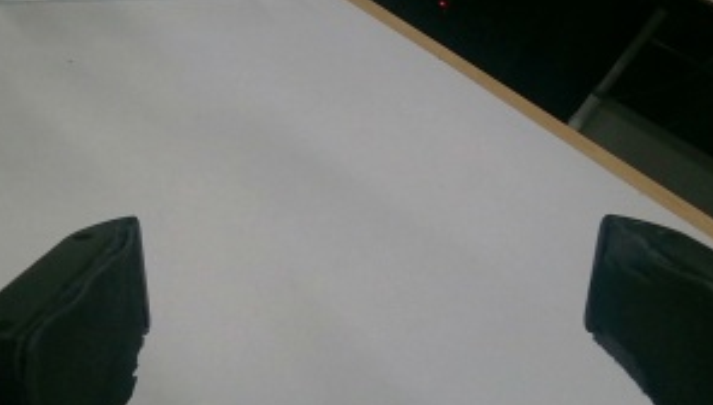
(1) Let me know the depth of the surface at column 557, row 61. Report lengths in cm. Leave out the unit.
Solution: 169.1
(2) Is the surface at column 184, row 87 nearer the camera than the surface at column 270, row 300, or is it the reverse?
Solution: surface at column 270, row 300
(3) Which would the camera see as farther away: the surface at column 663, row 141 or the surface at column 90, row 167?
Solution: surface at column 663, row 141
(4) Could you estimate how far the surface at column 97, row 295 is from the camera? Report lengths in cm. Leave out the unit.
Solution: 7.3
